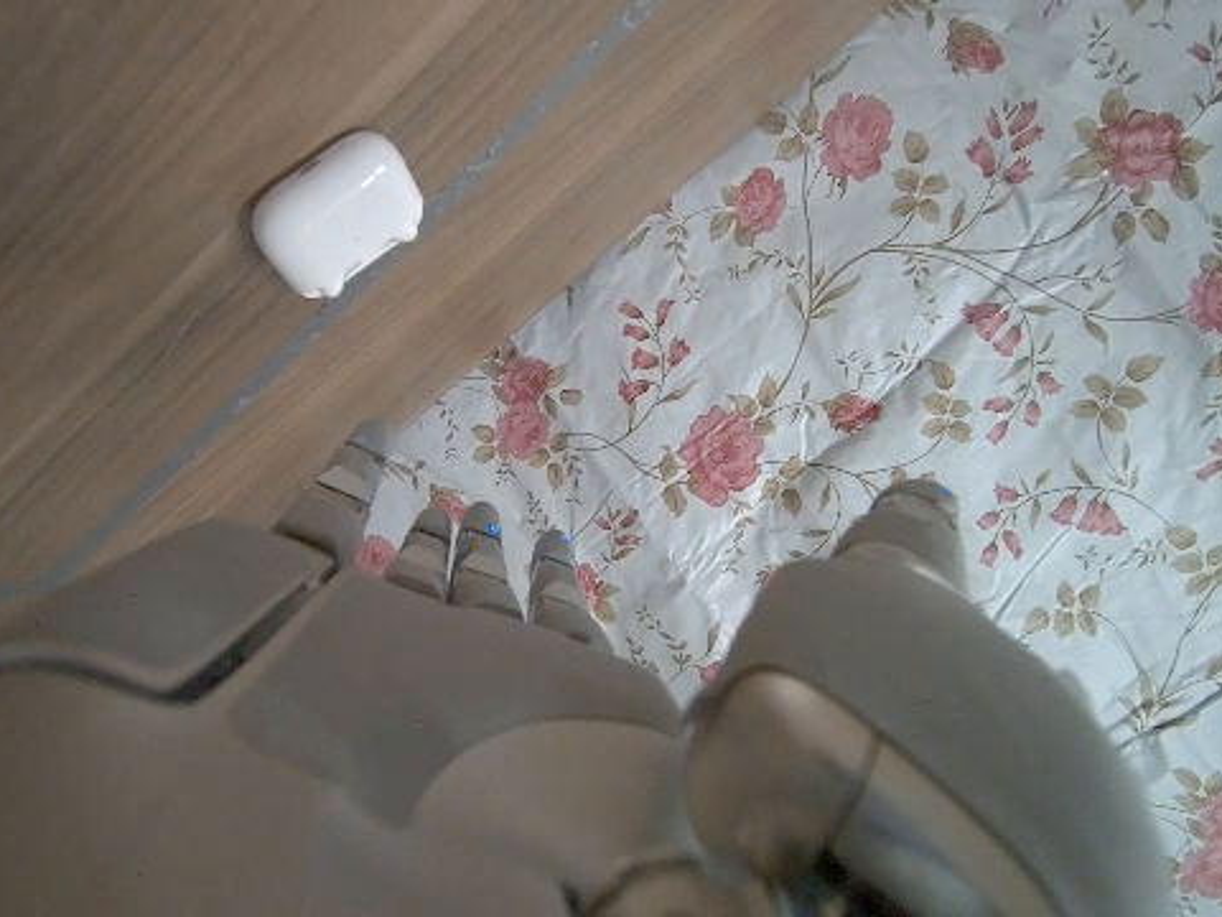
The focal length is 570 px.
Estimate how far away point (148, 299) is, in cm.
20.3
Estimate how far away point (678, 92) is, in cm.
34.5
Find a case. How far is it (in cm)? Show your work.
Location: (337, 210)
Edge pixels: (270, 266), (406, 163)
Span in the image = √((406 - 270)² + (266 - 163)²) = 171 px
Physical span ≈ 6.0 cm
Depth = focal length × physical span / span in the image = 570 × 6.0 / 171 = 20.0 cm
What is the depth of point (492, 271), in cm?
38.2
